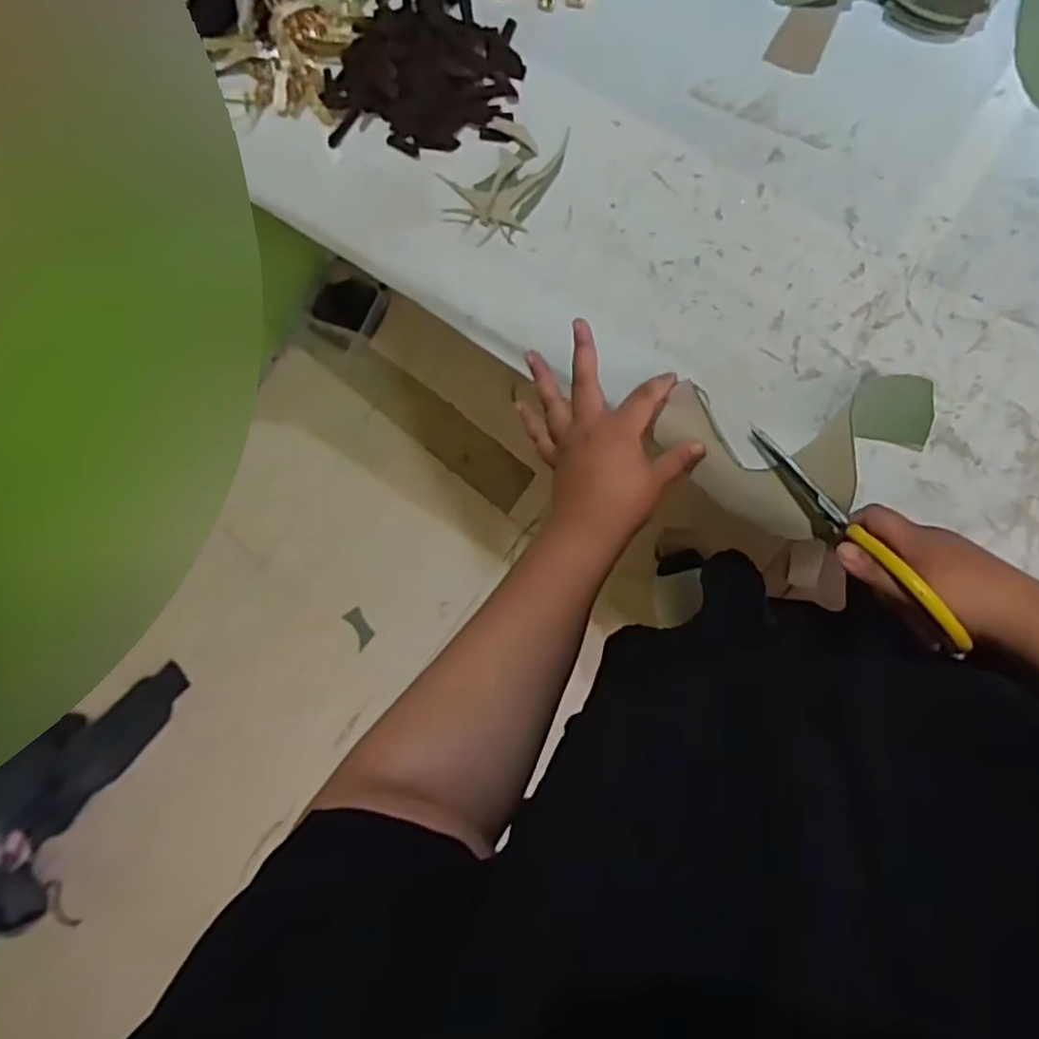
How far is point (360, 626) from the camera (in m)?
1.496
